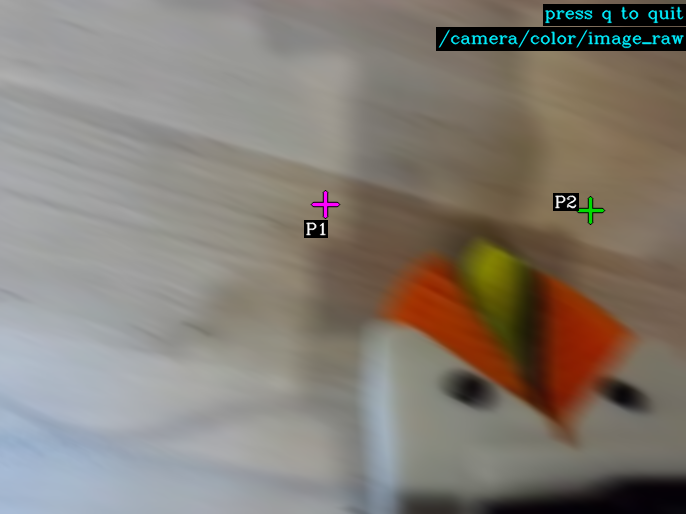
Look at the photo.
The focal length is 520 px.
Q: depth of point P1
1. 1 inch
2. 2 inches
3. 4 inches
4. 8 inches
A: 4
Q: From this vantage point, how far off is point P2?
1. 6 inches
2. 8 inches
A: 2
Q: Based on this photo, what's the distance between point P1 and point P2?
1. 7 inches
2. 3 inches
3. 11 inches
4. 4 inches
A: 4
